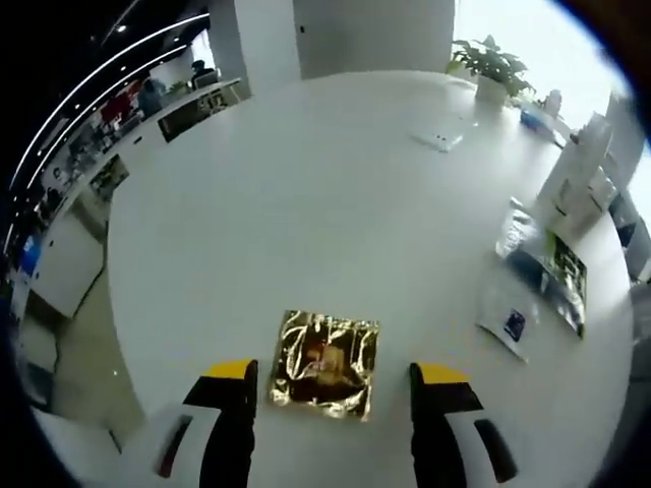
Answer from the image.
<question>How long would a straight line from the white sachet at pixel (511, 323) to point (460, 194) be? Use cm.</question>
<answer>14.0 cm</answer>
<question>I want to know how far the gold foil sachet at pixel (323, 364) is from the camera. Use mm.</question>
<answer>121 mm, roughly.</answer>
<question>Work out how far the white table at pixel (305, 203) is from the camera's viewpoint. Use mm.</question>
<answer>Somewhere near 191 mm.</answer>
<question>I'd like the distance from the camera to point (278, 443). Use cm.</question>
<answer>Close to 9.4 cm.</answer>
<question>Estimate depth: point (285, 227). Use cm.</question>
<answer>Point (285, 227) sits about 17.8 cm away.</answer>
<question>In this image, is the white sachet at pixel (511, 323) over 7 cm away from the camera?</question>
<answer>yes</answer>
